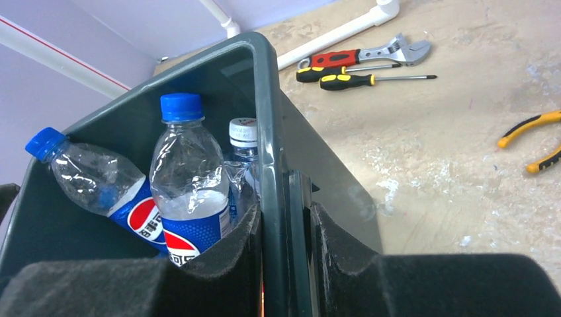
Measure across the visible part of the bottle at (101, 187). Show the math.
Physical size: about 6.4 cm
Endpoints: (89, 211), (120, 154)
Apparent size = sqrt((120 - 89)^2 + (211 - 154)^2) = 65 px
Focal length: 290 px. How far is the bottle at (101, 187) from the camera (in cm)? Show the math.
Depth = focal length * physical size / apparent size = 290 * 6.4 / 65 = 28.6 cm
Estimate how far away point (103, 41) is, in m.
0.839
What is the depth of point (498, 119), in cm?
39.7
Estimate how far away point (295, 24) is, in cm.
69.6
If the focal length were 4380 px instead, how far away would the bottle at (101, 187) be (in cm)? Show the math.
Depth = focal length * physical size / apparent size = 4380 * 6.4 / 65 = 431.3 cm
